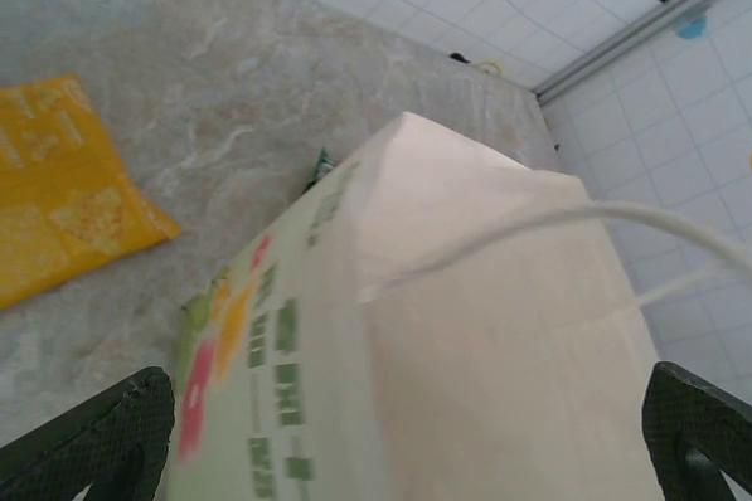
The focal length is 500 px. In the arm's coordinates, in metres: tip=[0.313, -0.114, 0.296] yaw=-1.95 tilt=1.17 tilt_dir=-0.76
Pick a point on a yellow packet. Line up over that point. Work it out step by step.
Yellow packet: pixel (73, 213)
Spot straight below the gripper: (77, 475)
Offset right in the picture ≈ -0.051 m
Offset up in the picture ≈ 0.148 m
Picture right, in the arm's axes = (cos(yaw), sin(yaw)) = (cos(-1.95), sin(-1.95)) = (-0.370, -0.929)
Picture up, in the arm's axes = (-sin(yaw), cos(yaw)) = (0.929, -0.370)
Move = offset right × picture right + offset up × picture up = -0.051 × (-0.370, -0.929) + 0.148 × (0.929, -0.370) = (0.156, -0.007) m
New position = tip + move = (0.313, -0.114) + (0.156, -0.007) = (0.469, -0.121) m
Distance to move = √(0.156² + (-0.007)²) = 0.156 m
Lined up to begin with (within 0.02 m)? 0.156 ≥ 0.02, so no
